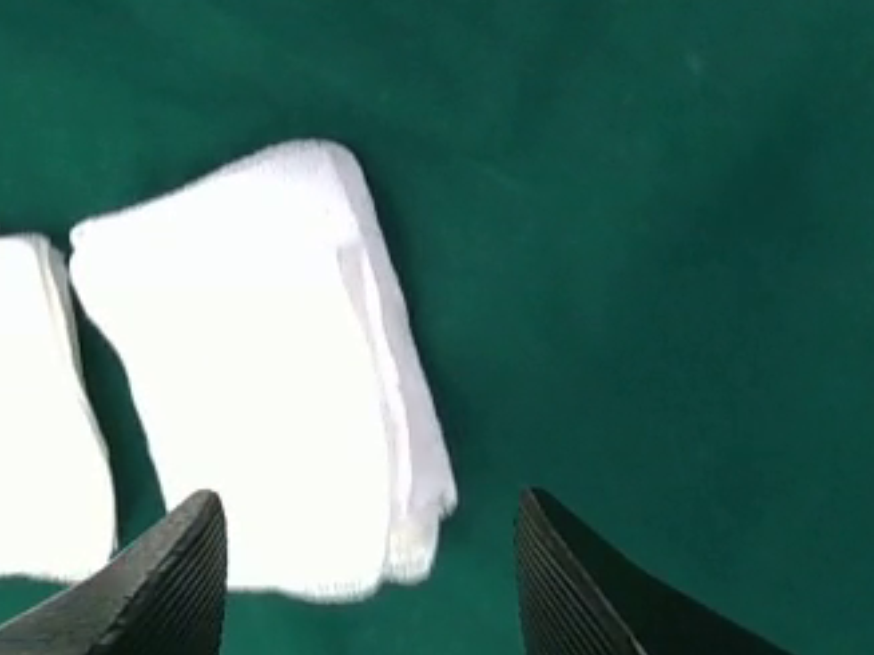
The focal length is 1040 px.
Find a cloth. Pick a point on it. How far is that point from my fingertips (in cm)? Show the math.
Where the fingertips would meet: pixel (370, 513), depth ≈ 14.9 cm
Cloth: pixel (244, 295), depth ≈ 17.5 cm
Ahead = object depth - fingertip depth = 17.5 - 14.9 = 2.6 cm
Right of the fingertips ≈ -2.1 cm
Down from the fingertips ≈ -3.3 cm
Distance = √(ahead² + right² + down²) = √(2.6² + (-2.1)² + (-3.3)²) = 4.7 cm
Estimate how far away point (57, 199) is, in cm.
20.1
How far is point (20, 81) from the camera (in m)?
0.197
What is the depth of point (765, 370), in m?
0.165
